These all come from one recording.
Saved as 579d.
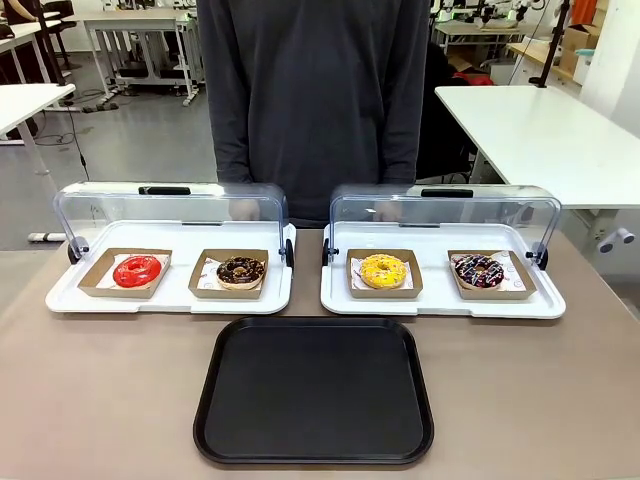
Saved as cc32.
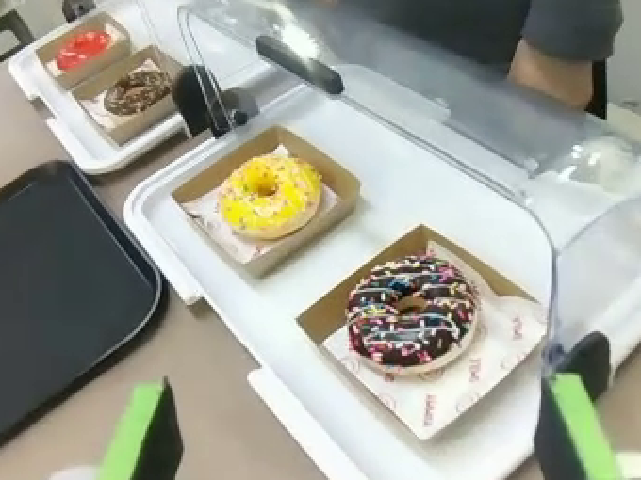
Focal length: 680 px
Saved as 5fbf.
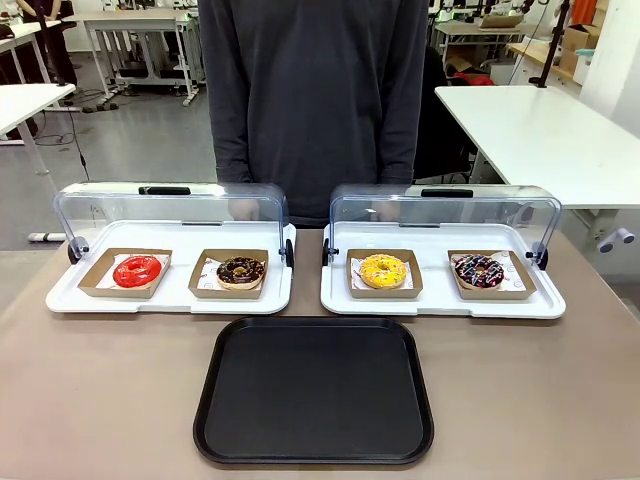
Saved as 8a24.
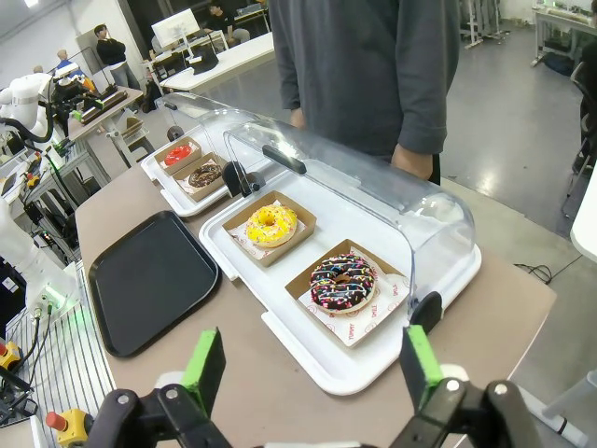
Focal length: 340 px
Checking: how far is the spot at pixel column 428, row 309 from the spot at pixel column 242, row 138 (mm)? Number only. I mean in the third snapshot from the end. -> 315
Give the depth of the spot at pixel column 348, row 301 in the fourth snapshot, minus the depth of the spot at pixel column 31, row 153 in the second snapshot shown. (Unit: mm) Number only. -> -379
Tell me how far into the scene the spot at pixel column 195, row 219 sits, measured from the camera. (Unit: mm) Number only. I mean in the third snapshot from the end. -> 625
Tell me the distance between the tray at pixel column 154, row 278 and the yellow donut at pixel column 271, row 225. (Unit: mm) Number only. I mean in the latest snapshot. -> 266
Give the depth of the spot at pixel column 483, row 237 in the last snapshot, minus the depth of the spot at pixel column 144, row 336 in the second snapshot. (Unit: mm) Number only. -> 878
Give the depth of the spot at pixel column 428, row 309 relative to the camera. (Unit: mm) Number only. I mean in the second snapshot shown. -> 457
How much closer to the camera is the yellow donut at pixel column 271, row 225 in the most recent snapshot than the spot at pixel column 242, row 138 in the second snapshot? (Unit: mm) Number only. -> 93
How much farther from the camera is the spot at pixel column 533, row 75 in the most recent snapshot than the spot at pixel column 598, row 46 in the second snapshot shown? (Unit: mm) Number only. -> 1841
